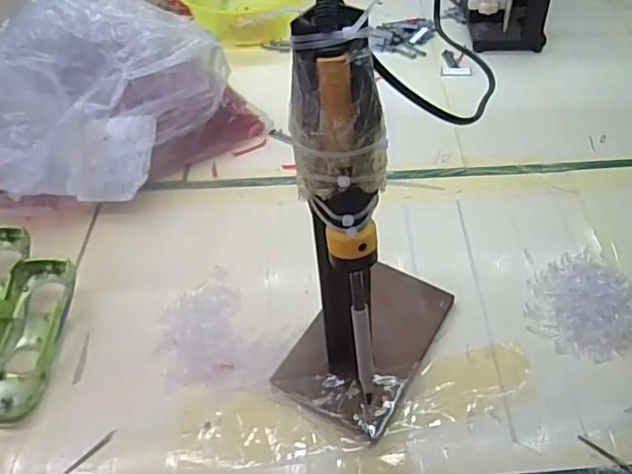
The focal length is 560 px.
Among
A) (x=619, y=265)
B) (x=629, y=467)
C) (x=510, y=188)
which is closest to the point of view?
(x=629, y=467)

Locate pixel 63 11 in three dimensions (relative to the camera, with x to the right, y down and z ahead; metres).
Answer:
(-0.204, -0.186, 0.470)

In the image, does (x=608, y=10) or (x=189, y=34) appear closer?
(x=189, y=34)

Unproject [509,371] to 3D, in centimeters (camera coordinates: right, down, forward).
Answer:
(16.5, 11.3, 46.7)

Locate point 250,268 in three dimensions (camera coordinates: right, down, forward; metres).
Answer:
(-0.062, 0.029, 0.564)

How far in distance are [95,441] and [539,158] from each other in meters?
0.52

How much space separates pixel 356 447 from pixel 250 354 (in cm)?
12.0

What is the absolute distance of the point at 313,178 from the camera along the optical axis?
0.949 ft

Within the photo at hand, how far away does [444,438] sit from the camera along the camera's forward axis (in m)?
0.44

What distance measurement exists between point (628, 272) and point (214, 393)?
15.58 inches

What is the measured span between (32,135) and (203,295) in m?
0.20

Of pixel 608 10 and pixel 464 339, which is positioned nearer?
pixel 464 339

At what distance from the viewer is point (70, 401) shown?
1.637ft

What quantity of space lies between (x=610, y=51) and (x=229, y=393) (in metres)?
0.69

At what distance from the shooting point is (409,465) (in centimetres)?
43.1

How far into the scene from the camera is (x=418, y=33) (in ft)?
2.59

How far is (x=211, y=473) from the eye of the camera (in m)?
0.45

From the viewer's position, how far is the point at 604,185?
58.3cm

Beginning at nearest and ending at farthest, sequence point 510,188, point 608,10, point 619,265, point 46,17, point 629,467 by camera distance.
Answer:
point 629,467 → point 46,17 → point 619,265 → point 510,188 → point 608,10

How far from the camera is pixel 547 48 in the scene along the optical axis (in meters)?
0.76

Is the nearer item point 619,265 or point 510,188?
point 619,265

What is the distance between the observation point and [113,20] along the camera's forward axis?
1.545ft

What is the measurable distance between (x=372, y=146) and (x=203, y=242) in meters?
0.35
